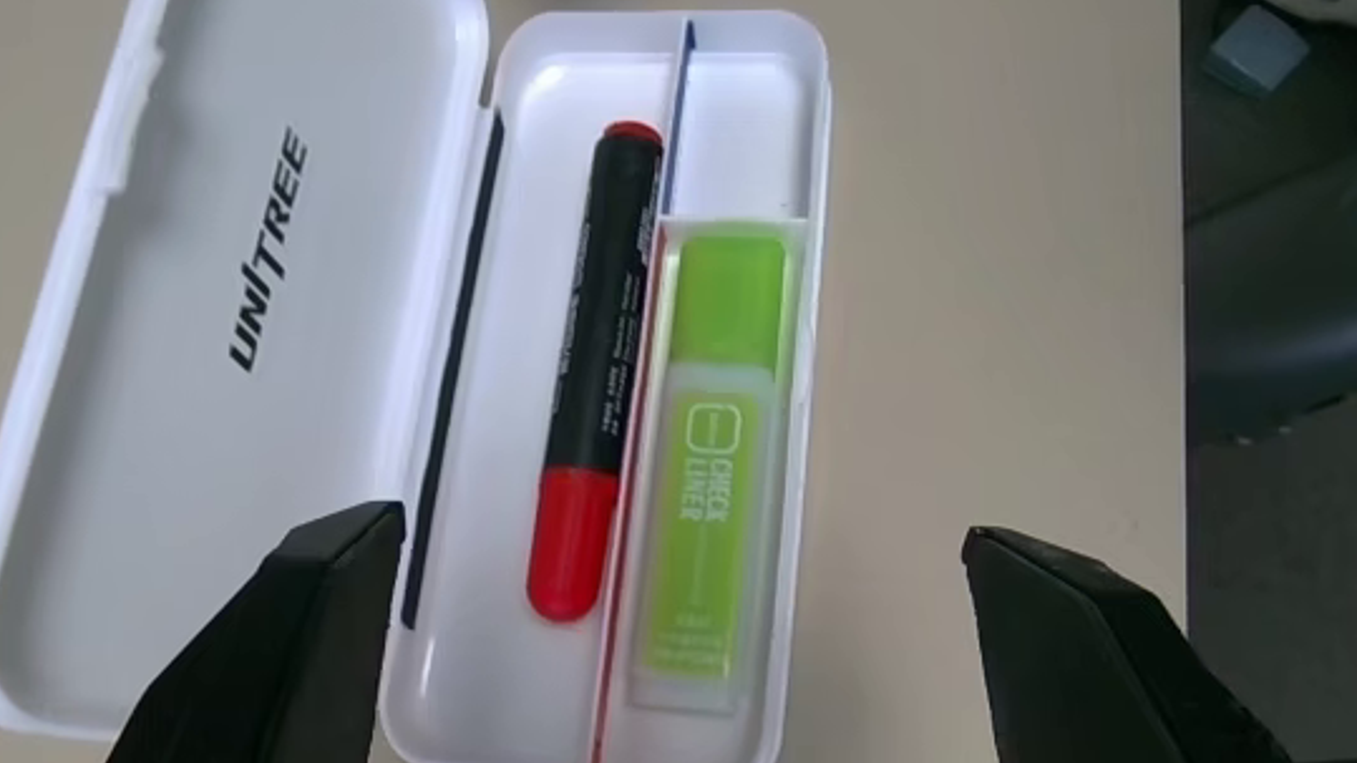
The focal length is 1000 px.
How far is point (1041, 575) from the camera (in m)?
0.10
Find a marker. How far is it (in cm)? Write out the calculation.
Pixel: (597, 371)
Edges: (561, 366), (635, 377)
Apparent span = √((635 − 561)² + (377 − 366)²) = 75 px
Physical span ≈ 1.8 cm
Distance from the camera = focal length × physical span / apparent span = 1000 × 1.8 / 75 = 24.0 cm
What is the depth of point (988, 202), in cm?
24.4
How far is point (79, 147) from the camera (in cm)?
29.4
